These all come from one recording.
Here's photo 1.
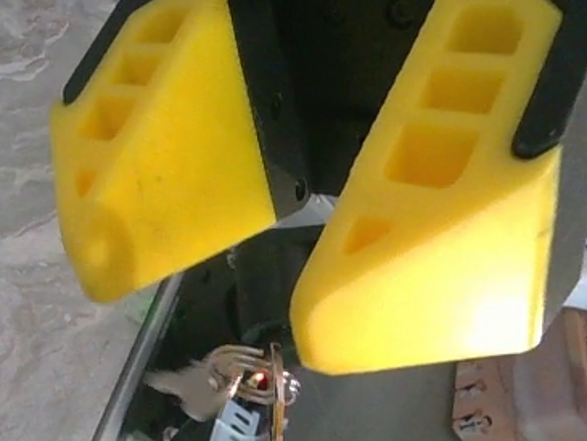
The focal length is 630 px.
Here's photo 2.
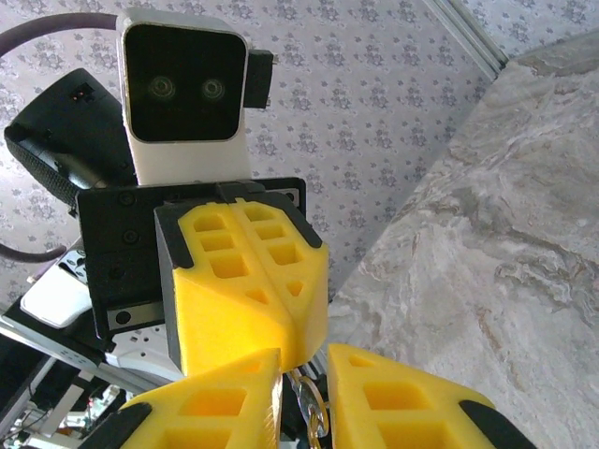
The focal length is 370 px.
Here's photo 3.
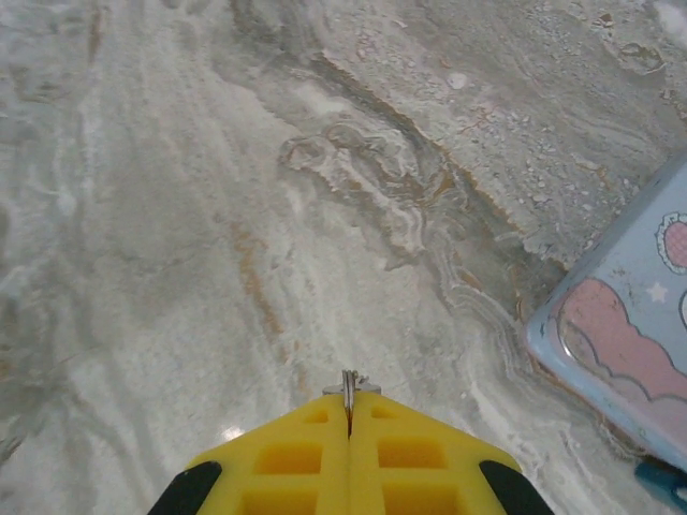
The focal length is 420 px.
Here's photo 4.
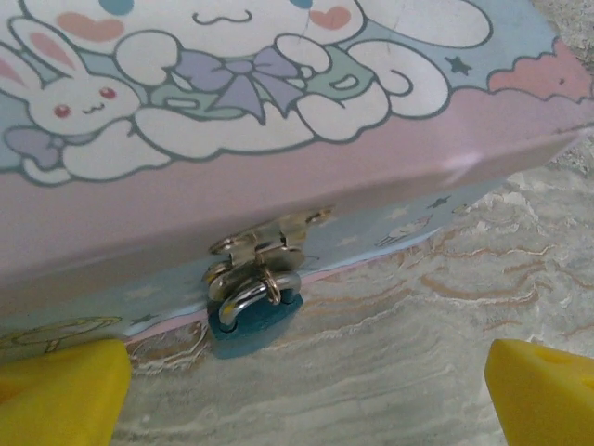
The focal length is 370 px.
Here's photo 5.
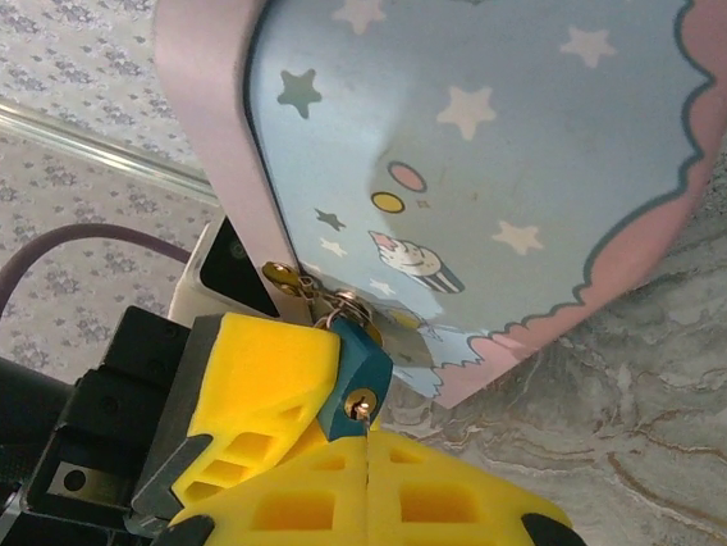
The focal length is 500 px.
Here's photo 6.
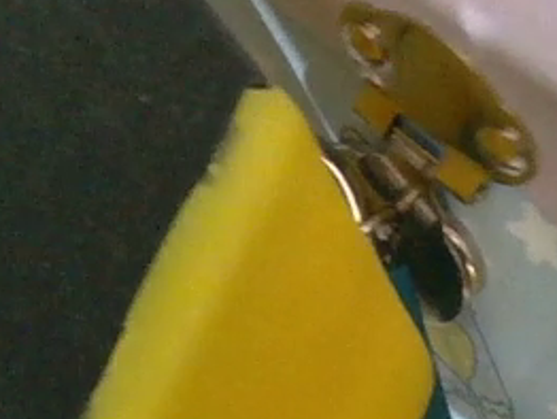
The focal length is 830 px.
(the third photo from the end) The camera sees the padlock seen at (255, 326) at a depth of 4 inches.
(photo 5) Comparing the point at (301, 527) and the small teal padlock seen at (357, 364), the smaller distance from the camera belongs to the point at (301, 527).
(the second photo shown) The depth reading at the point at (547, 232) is 18 inches.
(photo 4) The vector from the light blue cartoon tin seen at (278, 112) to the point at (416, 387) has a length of 4 inches.
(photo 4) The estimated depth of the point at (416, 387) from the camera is 5 inches.
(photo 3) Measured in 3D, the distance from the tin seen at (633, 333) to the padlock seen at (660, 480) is 3 inches.
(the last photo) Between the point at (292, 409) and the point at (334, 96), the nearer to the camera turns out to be the point at (292, 409).
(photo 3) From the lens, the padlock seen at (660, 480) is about 7 inches away.
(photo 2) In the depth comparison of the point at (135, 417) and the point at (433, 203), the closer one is the point at (135, 417).
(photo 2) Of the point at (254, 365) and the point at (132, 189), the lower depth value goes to the point at (254, 365).
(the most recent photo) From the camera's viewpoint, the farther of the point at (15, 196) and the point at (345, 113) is the point at (345, 113).
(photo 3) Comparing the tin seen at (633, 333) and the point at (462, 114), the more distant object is the point at (462, 114).
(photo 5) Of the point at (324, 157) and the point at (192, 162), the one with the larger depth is the point at (192, 162).
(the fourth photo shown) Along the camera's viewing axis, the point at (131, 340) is 4 inches out.
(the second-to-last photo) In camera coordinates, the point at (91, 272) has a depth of 30 inches.
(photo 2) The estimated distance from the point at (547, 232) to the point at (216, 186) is 18 inches.
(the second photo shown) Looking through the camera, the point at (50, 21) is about 7 inches away.
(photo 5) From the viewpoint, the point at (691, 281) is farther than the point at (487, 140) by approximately 4 inches.
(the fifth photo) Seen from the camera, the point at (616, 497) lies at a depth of 7 inches.
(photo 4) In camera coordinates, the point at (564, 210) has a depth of 7 inches.
